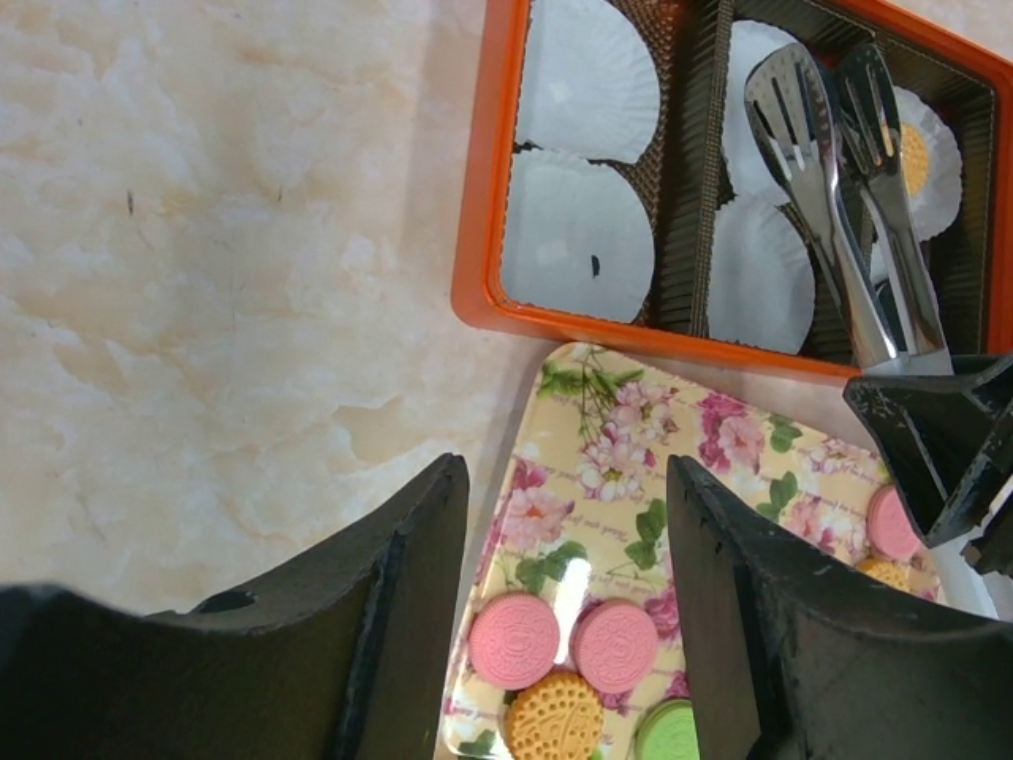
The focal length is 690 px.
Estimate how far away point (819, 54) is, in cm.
39.5
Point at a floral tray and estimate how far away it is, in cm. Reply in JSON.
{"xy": [616, 415], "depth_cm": 35.2}
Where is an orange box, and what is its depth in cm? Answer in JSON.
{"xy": [942, 64], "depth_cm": 40.3}
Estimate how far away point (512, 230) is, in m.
0.329
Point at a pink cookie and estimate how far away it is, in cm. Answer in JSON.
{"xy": [513, 629], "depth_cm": 32.0}
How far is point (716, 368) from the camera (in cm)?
38.4
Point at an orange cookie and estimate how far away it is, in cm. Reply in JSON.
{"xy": [556, 716], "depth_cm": 32.3}
